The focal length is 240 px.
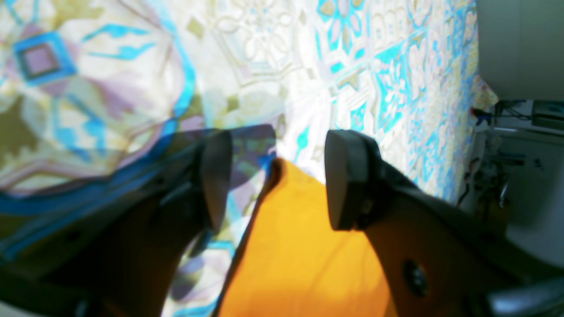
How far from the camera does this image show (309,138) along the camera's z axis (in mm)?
180

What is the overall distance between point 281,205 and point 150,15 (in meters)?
0.129

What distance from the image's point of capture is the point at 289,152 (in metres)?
0.169

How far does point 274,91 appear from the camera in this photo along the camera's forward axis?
0.151m

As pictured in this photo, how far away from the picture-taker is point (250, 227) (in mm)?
158

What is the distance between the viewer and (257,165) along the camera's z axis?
152 mm

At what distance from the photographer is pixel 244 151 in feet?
0.470

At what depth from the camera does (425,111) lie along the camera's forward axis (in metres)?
0.352

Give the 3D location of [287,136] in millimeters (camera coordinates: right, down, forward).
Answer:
(1, -17, 165)

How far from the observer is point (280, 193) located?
0.168 meters

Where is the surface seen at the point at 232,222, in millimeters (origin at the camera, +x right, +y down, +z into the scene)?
(-33, 38, 148)

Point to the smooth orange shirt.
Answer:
(299, 246)
